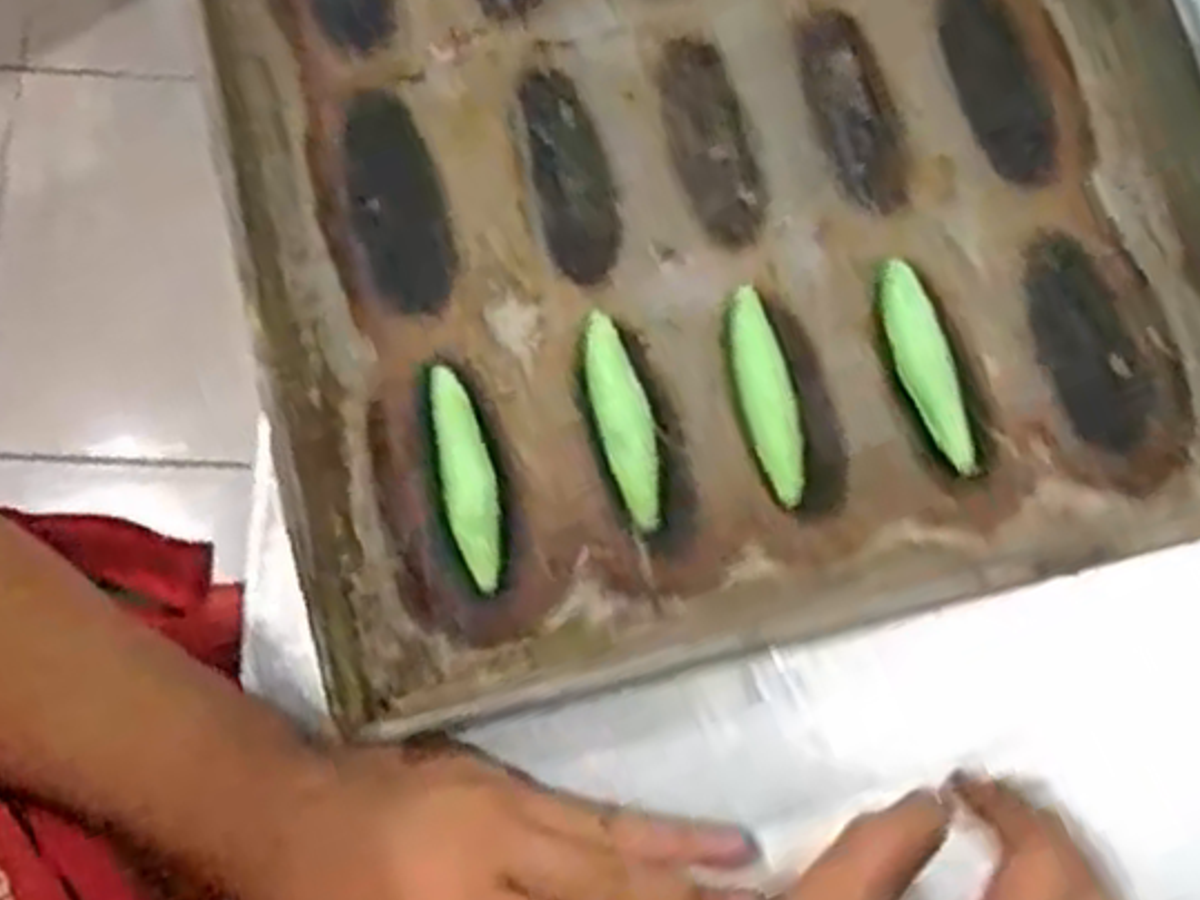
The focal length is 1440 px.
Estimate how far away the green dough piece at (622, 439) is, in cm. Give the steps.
Edges: (594, 312), (654, 536)
Physical span ~ 8.8 cm
Apparent span = sqrt((654 - 594)**2 + (536 - 312)**2) = 232 px
Distance from the camera = focal length * physical span / apparent span = 1440 * 8.8 / 232 = 54.6 cm
